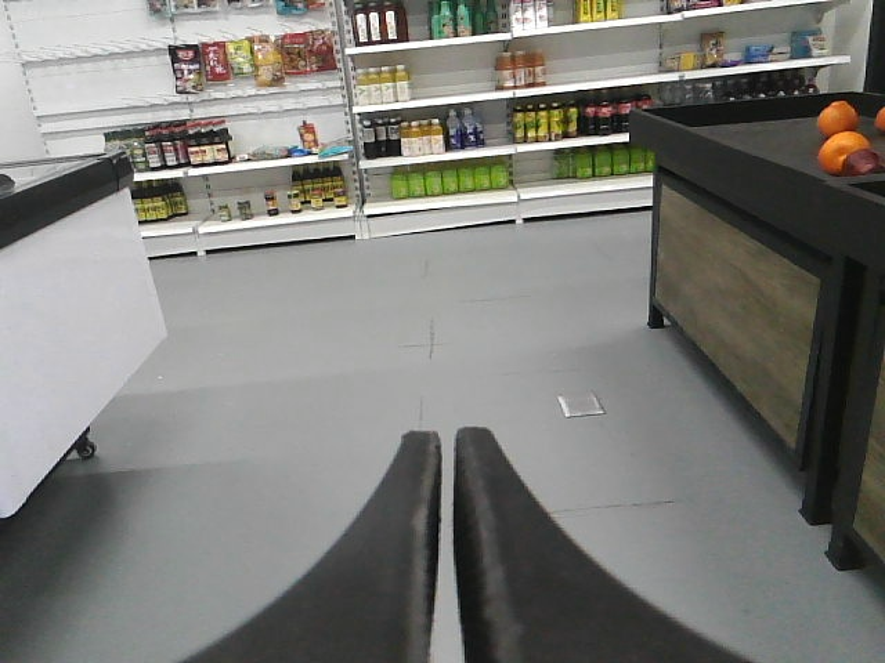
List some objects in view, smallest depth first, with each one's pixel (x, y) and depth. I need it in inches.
orange fruit: [833, 154], 55.8 in
white checkout counter: [80, 311], 59.5 in
black produce stand: [772, 263], 59.8 in
orange fruit: [838, 116], 68.0 in
white store shelf: [462, 98], 150.8 in
snack bag: [267, 54], 155.8 in
snack bag: [239, 55], 156.3 in
snack bag: [185, 62], 156.5 in
snack bag: [216, 65], 157.1 in
white store shelf: [375, 206], 160.4 in
green bottle: [398, 180], 160.4 in
green bottle: [602, 156], 161.1 in
green bottle: [483, 181], 161.8 in

